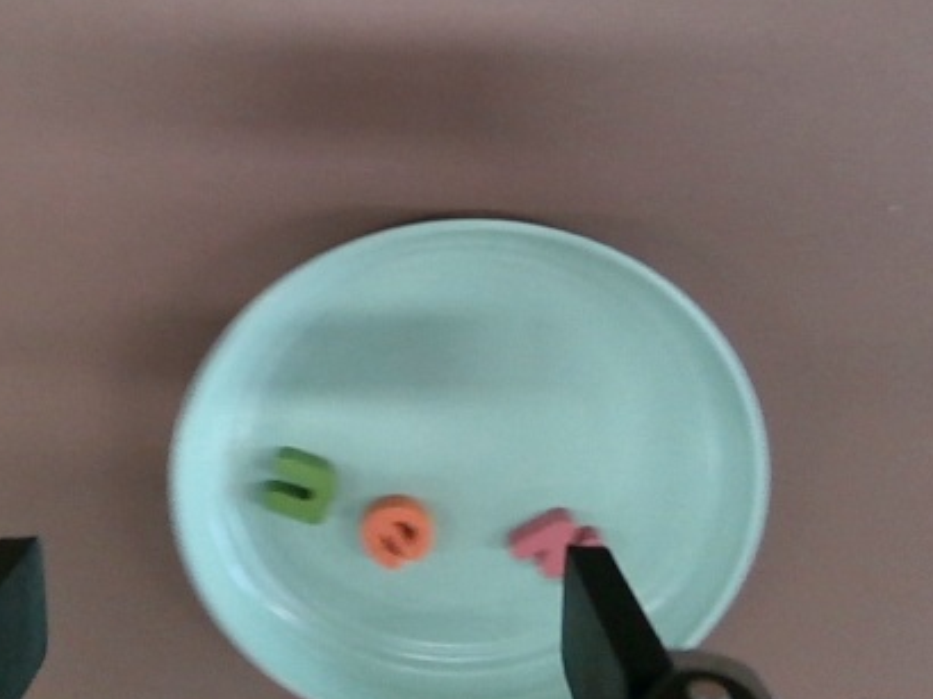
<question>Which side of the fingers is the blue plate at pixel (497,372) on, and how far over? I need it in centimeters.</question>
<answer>About 5.6 centimeters to the right.</answer>
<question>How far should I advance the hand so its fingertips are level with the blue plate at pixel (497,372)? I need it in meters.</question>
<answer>Roughly 0.142 meters.</answer>
